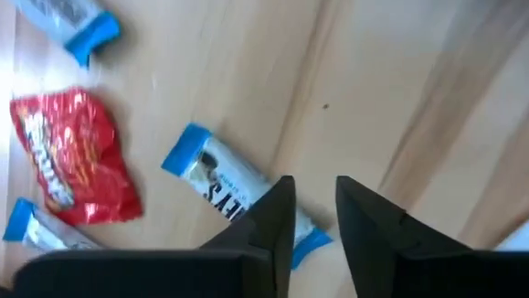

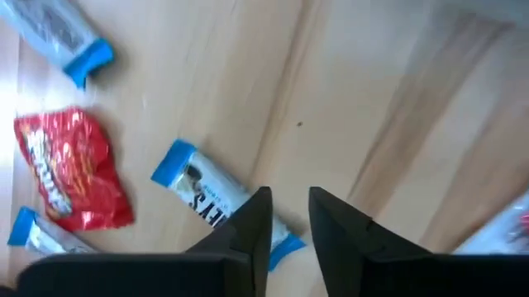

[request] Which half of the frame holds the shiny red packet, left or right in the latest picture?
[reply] left
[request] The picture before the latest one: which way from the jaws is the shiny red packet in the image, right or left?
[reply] left
